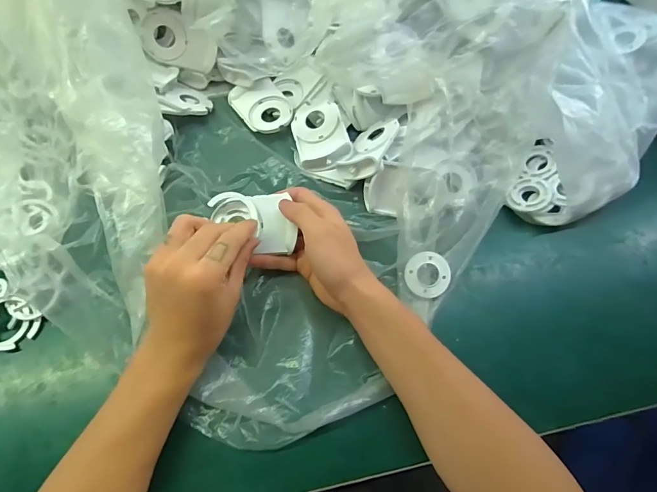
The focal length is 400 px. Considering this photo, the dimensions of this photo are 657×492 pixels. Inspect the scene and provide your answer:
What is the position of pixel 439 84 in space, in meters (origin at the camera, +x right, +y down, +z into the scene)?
(0.111, -0.162, 0.400)

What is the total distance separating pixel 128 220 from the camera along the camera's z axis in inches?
13.98

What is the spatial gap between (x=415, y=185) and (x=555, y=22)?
20.6cm

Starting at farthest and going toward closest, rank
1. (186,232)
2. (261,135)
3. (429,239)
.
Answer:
(261,135) → (429,239) → (186,232)

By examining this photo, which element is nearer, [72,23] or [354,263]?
[354,263]

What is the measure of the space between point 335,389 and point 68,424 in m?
0.232

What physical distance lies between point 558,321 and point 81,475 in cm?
43.3

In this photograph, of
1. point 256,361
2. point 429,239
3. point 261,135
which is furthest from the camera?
point 261,135

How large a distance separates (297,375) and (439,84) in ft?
1.023

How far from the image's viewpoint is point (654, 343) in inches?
15.78

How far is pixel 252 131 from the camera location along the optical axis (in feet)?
1.522

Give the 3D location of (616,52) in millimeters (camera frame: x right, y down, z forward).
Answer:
(345, -232, 482)

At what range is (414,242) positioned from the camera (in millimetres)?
377

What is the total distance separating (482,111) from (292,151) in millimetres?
213

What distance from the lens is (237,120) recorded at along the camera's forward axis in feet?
1.552

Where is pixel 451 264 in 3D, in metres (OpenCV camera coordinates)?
(0.124, 0.019, 0.403)

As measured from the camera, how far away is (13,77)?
0.439 metres

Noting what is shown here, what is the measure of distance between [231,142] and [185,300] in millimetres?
236

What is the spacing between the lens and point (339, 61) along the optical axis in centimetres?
39.7

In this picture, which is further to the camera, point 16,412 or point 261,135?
point 261,135

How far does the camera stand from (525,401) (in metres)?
0.371

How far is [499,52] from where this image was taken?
44.8 centimetres

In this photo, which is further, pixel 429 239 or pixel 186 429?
pixel 429 239
